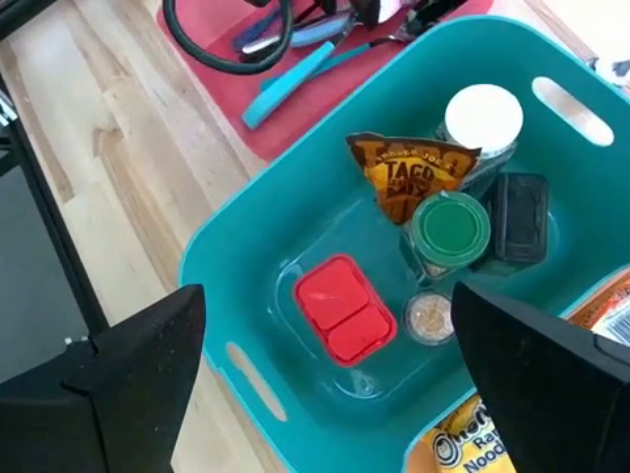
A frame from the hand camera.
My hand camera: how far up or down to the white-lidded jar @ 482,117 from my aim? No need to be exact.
Up: 3 cm
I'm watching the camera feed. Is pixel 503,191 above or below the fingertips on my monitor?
Above
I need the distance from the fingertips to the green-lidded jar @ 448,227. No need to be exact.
16 cm
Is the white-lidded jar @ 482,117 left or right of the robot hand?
Right
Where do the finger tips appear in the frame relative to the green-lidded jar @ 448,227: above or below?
Below
